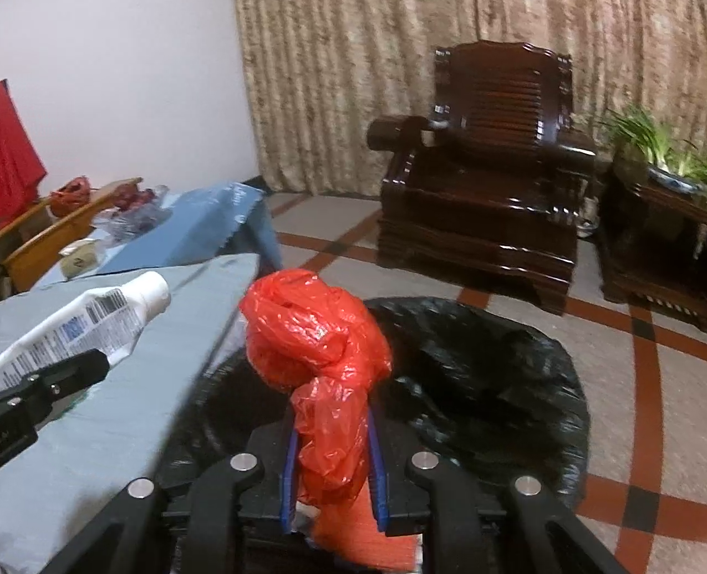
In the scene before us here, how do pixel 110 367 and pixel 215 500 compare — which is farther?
pixel 110 367

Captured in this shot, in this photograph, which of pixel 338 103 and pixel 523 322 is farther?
pixel 338 103

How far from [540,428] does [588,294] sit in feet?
4.079

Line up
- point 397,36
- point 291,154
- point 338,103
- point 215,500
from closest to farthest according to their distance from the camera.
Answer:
1. point 215,500
2. point 397,36
3. point 338,103
4. point 291,154

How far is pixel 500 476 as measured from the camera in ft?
0.797

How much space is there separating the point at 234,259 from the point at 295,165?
6.969 ft

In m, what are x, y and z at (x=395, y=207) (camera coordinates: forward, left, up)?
(1.305, -0.164, 0.311)

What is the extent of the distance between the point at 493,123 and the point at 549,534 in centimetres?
174.1

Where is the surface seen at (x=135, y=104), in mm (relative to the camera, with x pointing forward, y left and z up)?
(1582, 1322, 1172)

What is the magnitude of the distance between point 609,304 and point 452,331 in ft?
3.898

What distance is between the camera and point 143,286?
17.6 cm

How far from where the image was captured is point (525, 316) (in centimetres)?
110.4

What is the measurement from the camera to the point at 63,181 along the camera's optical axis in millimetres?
1312

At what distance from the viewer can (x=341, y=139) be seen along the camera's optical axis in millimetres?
2181

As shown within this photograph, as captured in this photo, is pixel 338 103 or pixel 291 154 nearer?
pixel 338 103

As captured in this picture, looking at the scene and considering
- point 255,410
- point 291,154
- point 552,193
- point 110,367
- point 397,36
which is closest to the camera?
point 110,367

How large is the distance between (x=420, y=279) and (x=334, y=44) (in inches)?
65.22

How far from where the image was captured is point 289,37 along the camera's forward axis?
1880 mm

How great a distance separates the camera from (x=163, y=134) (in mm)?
1822

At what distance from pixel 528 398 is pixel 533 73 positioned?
1650mm

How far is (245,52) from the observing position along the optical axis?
212.1 cm

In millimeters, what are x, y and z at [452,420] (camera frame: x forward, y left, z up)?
(365, -117, -153)

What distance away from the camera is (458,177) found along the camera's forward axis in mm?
1360
